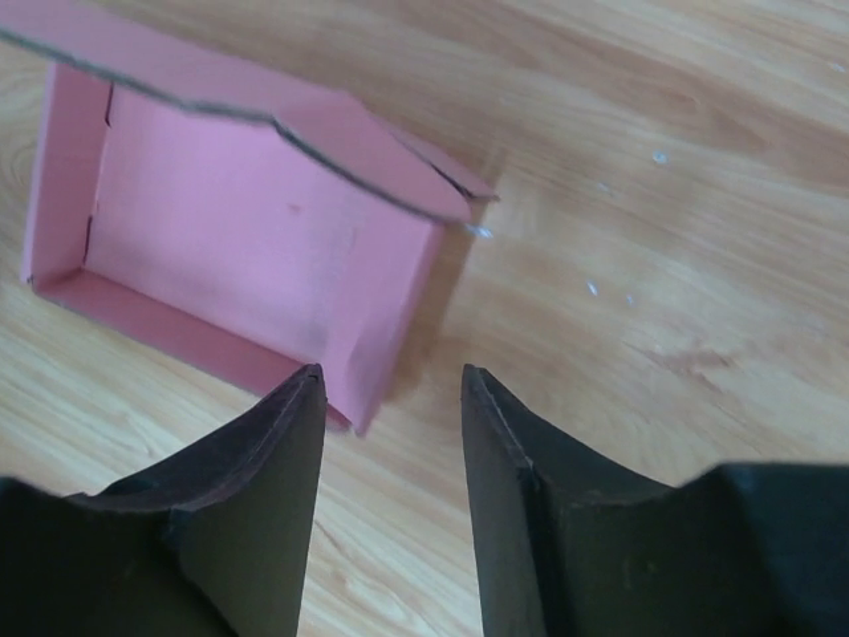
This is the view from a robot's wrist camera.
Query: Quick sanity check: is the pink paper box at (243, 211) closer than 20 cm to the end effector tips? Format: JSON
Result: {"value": true}
